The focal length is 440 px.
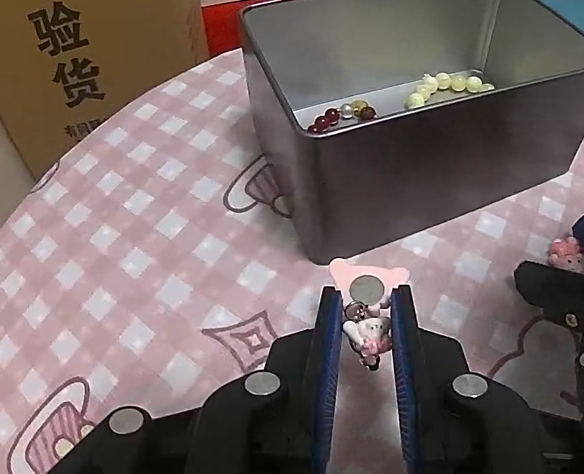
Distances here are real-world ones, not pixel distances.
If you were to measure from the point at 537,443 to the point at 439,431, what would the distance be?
1.8 cm

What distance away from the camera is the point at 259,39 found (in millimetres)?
188

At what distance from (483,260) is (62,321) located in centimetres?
18.0

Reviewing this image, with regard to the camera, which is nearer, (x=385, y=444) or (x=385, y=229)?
(x=385, y=444)

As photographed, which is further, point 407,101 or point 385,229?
point 407,101

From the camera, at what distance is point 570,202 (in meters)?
0.183

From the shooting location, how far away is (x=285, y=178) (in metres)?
0.173

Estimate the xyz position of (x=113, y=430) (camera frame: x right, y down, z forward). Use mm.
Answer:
(-34, 35, 71)

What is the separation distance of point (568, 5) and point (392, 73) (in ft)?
3.386

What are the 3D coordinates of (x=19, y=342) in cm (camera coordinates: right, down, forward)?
(-12.2, 4.8, 16.6)

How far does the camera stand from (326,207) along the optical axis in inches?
5.86

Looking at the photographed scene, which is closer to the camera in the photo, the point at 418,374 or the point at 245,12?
the point at 418,374

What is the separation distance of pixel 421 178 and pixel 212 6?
1.104 metres

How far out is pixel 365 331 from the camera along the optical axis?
0.121 meters

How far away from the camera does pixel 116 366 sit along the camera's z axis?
159mm

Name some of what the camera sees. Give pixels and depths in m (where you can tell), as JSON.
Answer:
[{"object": "pink checked tablecloth", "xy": [137, 252], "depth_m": 0.189}, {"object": "pink-and-white charm keyring", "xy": [369, 329]}, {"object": "cream bead bracelet", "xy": [441, 83]}, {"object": "red bead bracelet", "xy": [343, 119]}, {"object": "dark metal tin", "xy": [439, 167], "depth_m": 0.151}]

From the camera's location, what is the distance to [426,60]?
227 mm

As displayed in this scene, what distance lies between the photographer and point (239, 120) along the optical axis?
0.233m
